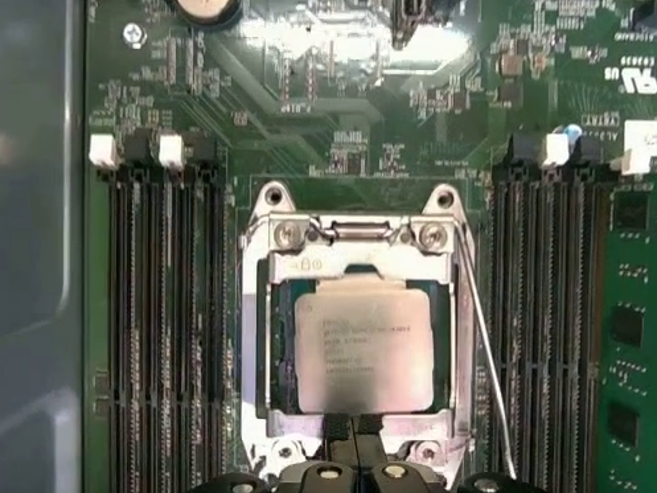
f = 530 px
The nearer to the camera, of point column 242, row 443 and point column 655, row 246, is point column 655, row 246.
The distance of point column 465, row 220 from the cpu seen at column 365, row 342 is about five centimetres.
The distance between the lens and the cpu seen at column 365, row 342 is seventeen centimetres.
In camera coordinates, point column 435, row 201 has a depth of seventeen centimetres.
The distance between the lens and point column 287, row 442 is seventeen centimetres.
